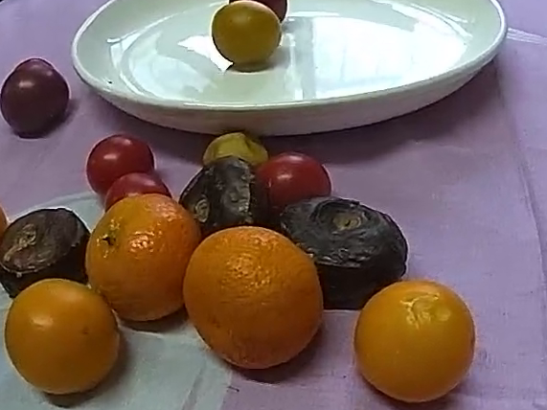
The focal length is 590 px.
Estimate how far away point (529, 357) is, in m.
0.180
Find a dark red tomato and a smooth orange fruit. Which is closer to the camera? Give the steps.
Dark red tomato: at (121, 153), depth ≈ 24.0 cm
Smooth orange fruit: at (249, 287), depth ≈ 16.5 cm
Compare the depths: 16.5 < 24.0
Closer to the camera: smooth orange fruit
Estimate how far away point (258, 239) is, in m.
0.172
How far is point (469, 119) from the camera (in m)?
0.284
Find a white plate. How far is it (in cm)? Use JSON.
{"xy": [382, 37], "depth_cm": 34.6}
